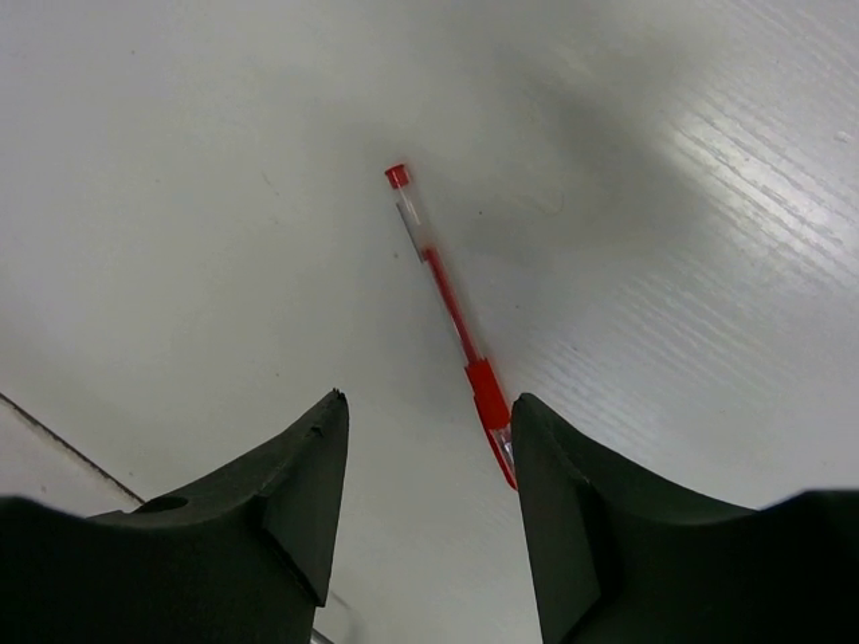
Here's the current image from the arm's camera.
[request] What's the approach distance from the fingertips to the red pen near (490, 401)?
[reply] Approx. 1.6in.
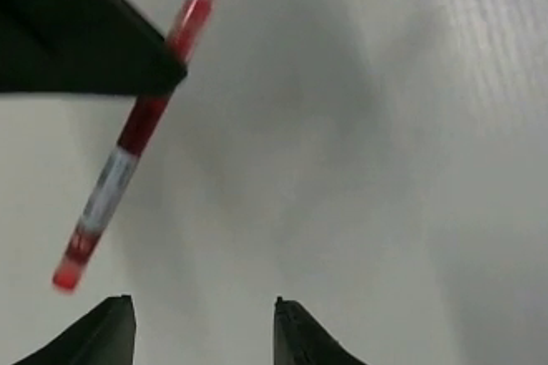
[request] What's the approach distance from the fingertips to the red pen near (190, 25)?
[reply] Approx. 3.6in.
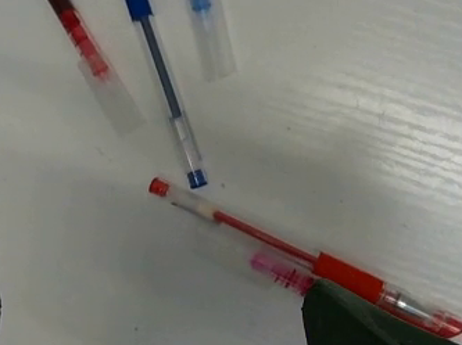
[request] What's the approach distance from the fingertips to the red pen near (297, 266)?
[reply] Approx. 2.3in.
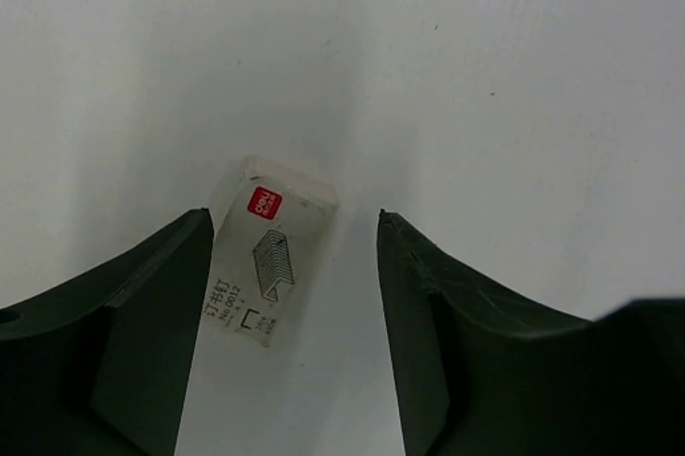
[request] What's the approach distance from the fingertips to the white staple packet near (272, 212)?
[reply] Approx. 0.2in.
